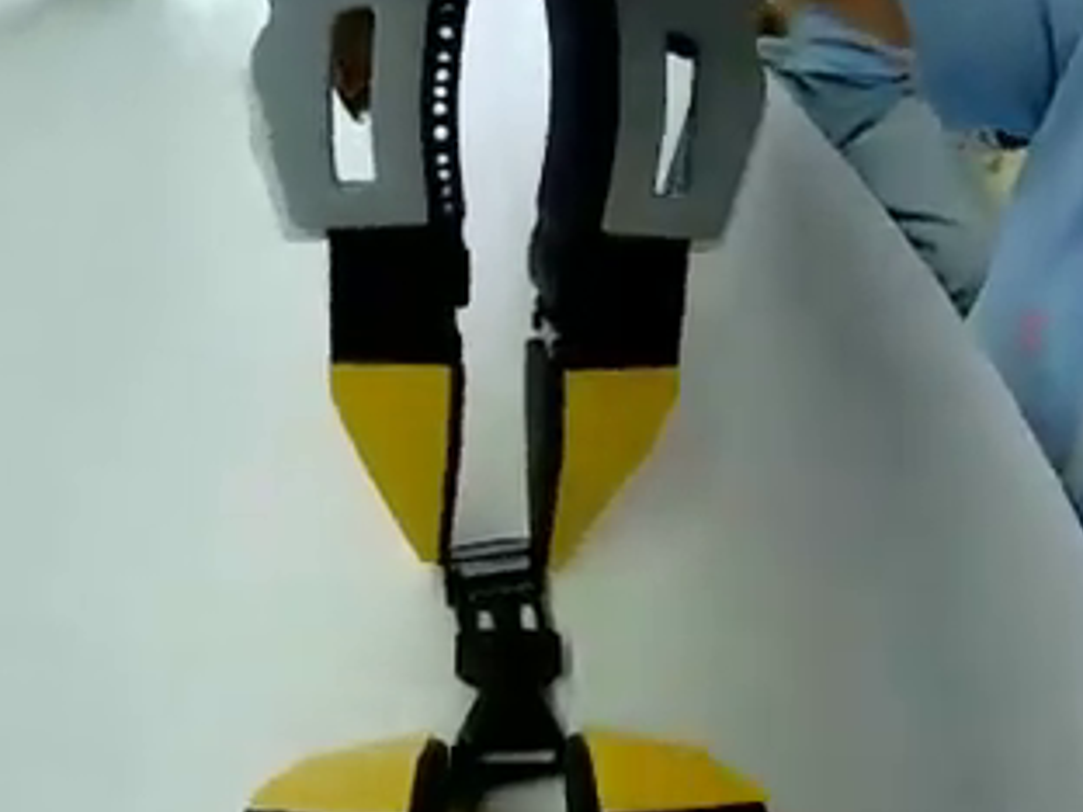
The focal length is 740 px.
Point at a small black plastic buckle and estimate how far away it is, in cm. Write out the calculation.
Pixel: (508, 654)
Endpoints: (456, 672), (563, 668)
Span in the image = sqrt((563 - 456)**2 + (672 - 668)**2) = 107 px
True span ~ 2.1 cm
Depth = focal length * true span / span in the image = 740 * 2.1 / 107 = 14.5 cm
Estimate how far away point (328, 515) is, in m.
0.165
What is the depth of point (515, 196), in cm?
26.0
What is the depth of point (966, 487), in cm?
16.3
